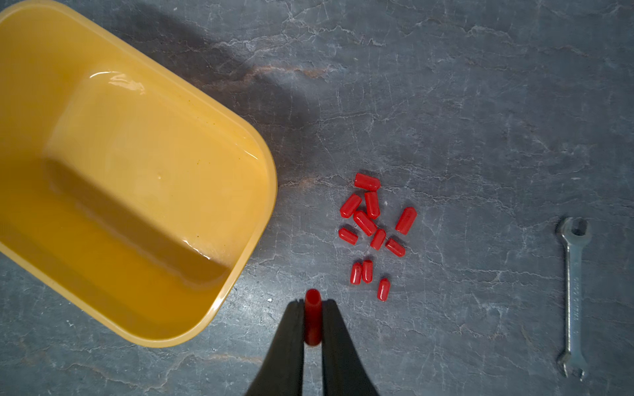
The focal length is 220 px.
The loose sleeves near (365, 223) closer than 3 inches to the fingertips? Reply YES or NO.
NO.

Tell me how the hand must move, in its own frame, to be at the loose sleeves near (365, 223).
Right by 1.8 inches, then down by 1.1 inches, then forward by 4.2 inches.

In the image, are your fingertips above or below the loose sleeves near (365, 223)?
Below.

